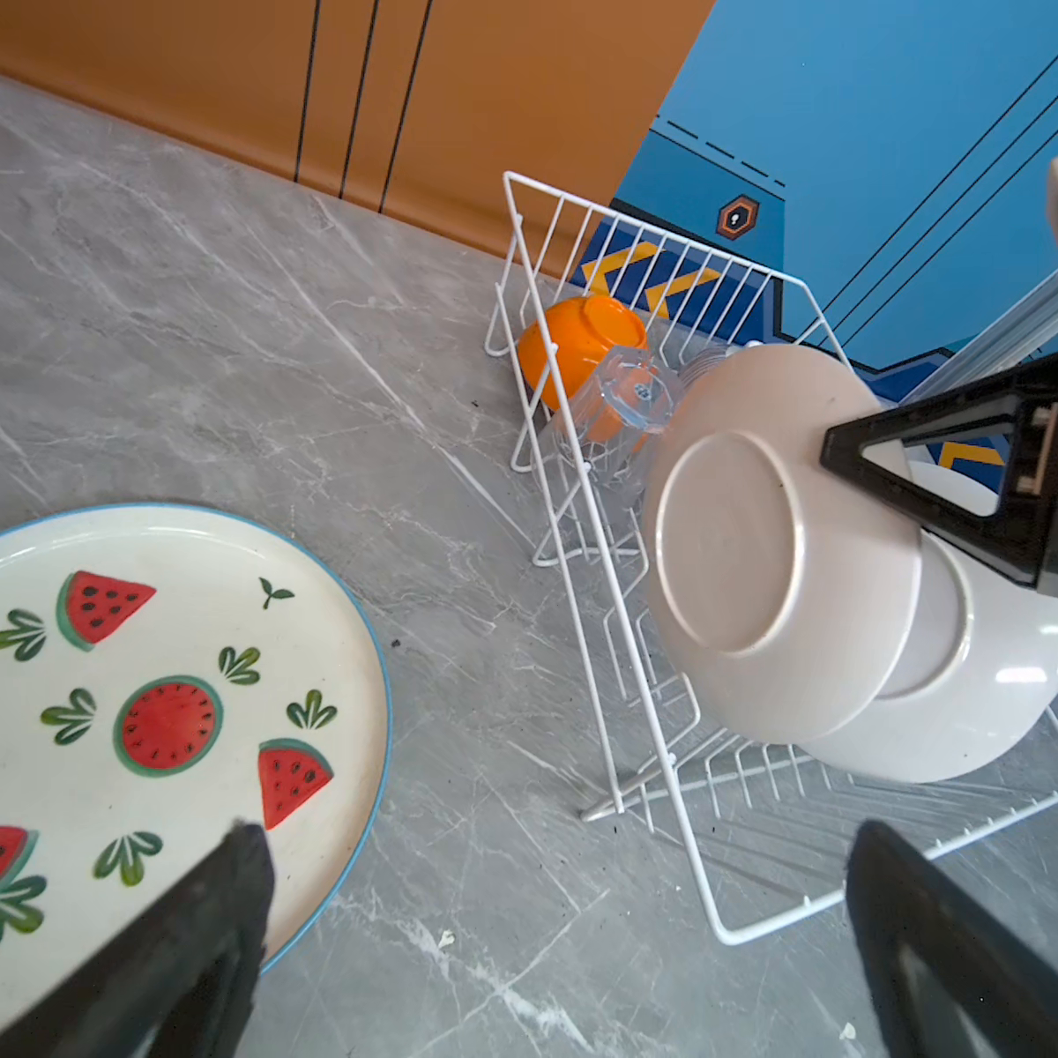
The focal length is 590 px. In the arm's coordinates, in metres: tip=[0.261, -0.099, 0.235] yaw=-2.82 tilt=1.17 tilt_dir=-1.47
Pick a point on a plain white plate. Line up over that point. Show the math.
Plain white plate: pixel (788, 563)
Spot straight below the gripper: (318, 954)
Gap right in the image ≈ 0.137 m
Gap up in the image ≈ 0.122 m
Image right, in the arm's axes = (cos(yaw), sin(yaw)) = (cos(-2.82), sin(-2.82)) = (-0.949, -0.316)
Image up, in the arm's axes = (-sin(yaw), cos(yaw)) = (0.316, -0.949)
Move = gap right * image right + gap up * image up = 0.137 * (-0.949, -0.316) + 0.122 * (0.316, -0.949) = (-0.091, -0.159) m
Target = tip + move = (0.261, -0.099) + (-0.091, -0.159) = (0.170, -0.258) m
Length of the move = sqrt((-0.091)^2 + (-0.159)^2) = 0.183 m
Lined up already (within 0.02 m)? 0.183 >= 0.02, so no
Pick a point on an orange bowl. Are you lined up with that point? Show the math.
Orange bowl: pixel (594, 324)
Spot straight below the gripper: (318, 954)
Gap right in the image ≈ 0.100 m
Gap up in the image ≈ 0.359 m
Image right, in the arm's axes = (cos(yaw), sin(yaw)) = (cos(-2.82), sin(-2.82)) = (-0.949, -0.316)
Image up, in the arm's axes = (-sin(yaw), cos(yaw)) = (0.316, -0.949)
Move = gap right * image right + gap up * image up = 0.100 * (-0.949, -0.316) + 0.359 * (0.316, -0.949) = (0.019, -0.372) m
Target = tip + move = (0.261, -0.099) + (0.019, -0.372) = (0.280, -0.471) m
Length of the move = sqrt(0.019^2 + (-0.372)^2) = 0.372 m
Lined up (within 0.02 m)? 0.372 >= 0.02, so no
